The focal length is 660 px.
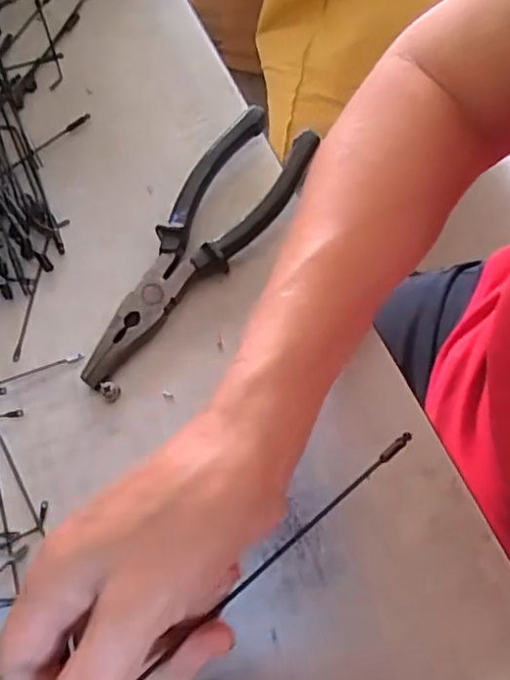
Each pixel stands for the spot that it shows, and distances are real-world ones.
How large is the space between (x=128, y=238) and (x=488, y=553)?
0.239 metres

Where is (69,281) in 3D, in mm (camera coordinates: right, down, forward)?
(-103, -33, 356)

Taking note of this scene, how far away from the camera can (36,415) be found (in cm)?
32.5

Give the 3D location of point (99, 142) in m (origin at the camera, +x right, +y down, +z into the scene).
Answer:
(-0.096, -0.122, 0.393)

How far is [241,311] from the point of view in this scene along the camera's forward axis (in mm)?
349

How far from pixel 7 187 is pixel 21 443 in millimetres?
150

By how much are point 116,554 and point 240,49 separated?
1278 millimetres

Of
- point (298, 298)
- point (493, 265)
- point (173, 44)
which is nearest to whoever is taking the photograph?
point (298, 298)

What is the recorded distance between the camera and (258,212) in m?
0.349

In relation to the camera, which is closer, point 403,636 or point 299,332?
point 299,332

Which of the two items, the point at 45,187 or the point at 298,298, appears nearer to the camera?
the point at 298,298

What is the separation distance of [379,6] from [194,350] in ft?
3.059

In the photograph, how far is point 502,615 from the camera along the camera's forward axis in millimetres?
287

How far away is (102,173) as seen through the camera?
38.3 centimetres

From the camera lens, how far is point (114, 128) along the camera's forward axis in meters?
0.400

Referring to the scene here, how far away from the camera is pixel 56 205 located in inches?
14.68

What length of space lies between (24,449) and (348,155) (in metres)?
0.208

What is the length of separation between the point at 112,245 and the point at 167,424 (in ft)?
0.364

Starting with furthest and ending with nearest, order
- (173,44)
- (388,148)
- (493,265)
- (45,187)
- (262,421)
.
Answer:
(493,265) → (173,44) → (45,187) → (388,148) → (262,421)

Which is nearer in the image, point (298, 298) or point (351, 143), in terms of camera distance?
point (298, 298)

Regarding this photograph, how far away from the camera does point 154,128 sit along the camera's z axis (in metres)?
0.396

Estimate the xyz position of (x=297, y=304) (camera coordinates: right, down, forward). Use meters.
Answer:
(0.016, -0.015, 0.261)

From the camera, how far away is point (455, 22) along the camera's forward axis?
0.950ft
